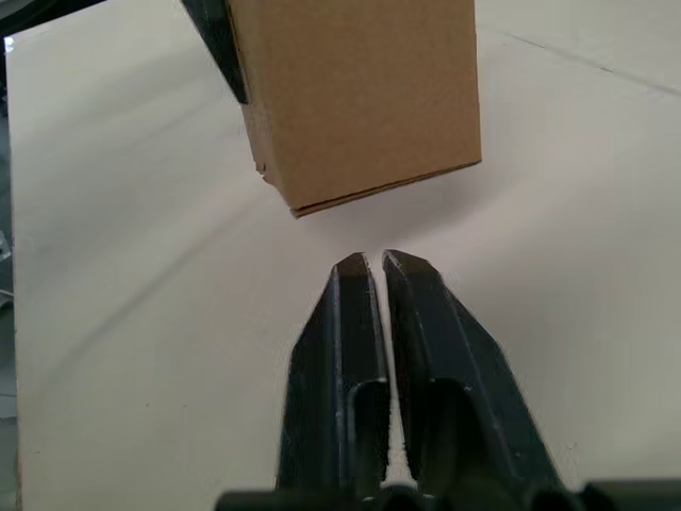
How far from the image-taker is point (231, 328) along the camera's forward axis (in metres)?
0.176

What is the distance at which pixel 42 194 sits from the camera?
0.278 m

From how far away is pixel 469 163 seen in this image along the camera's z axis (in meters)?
0.137

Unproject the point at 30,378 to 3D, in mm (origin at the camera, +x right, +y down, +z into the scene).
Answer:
(-136, 55, 180)

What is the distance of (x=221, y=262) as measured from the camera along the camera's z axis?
203mm

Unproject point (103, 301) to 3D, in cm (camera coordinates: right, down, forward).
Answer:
(-11.6, 2.4, 20.1)

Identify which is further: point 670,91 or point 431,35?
point 670,91

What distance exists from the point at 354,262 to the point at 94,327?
15.2 centimetres

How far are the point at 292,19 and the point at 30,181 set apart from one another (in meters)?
0.278

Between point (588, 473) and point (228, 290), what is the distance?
0.149 m

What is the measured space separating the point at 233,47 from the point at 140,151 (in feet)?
0.602

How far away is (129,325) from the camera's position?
0.189 metres

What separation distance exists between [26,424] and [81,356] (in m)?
0.031

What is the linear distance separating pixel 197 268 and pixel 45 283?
89 millimetres

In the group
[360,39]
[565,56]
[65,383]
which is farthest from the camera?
[565,56]

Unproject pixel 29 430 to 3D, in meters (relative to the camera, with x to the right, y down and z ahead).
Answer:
(-0.124, 0.071, 0.163)

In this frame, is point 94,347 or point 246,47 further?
point 94,347

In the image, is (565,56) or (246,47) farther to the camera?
(565,56)

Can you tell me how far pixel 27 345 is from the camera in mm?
193

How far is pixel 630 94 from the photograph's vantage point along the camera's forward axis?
228 mm

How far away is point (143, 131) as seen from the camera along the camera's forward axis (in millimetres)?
302

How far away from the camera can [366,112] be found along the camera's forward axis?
0.397ft

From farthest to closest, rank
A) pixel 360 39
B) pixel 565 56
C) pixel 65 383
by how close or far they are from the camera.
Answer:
pixel 565 56 → pixel 65 383 → pixel 360 39
